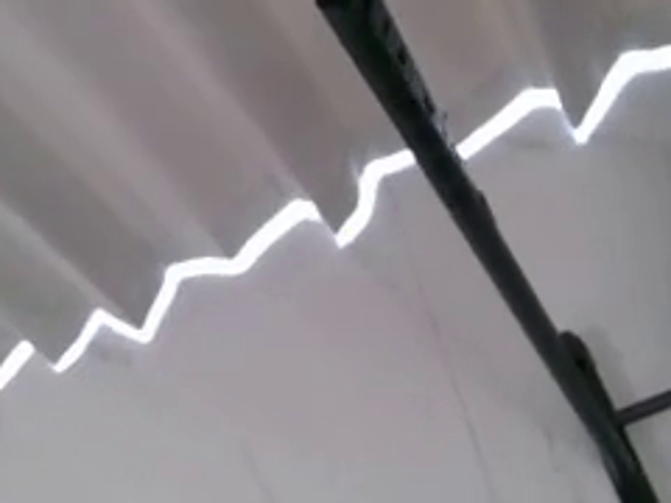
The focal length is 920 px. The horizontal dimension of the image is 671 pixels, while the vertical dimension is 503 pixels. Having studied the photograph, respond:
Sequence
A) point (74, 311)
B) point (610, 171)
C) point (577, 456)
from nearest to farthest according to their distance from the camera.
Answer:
point (577, 456) → point (610, 171) → point (74, 311)

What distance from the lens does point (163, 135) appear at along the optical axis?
1.314 meters

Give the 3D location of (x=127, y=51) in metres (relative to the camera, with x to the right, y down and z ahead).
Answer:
(-0.284, -0.272, 1.202)

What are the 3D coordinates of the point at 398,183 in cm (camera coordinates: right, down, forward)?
(9.5, -10.9, 143.2)

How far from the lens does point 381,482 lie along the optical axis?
3.816 feet

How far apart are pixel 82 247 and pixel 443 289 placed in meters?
0.573

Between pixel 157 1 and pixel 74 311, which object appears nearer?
pixel 157 1

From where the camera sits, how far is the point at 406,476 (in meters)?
1.153

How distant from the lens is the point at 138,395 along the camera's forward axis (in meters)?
1.427

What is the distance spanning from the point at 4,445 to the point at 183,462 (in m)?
0.375

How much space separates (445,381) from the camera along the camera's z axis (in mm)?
1209

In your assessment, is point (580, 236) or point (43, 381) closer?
point (580, 236)

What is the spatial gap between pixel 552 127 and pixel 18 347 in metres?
0.967

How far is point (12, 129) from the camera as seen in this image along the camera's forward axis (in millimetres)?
1252

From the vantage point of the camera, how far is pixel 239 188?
4.617 feet

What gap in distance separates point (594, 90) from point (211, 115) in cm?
56.4

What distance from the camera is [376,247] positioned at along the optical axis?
138.8 cm

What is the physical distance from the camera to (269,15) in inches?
47.82

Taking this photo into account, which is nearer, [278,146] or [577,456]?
[577,456]

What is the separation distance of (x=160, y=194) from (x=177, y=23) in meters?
0.306

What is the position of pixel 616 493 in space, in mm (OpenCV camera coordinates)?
(301, 261, 1012)

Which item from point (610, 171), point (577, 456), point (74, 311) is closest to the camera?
point (577, 456)

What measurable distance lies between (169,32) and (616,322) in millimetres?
684
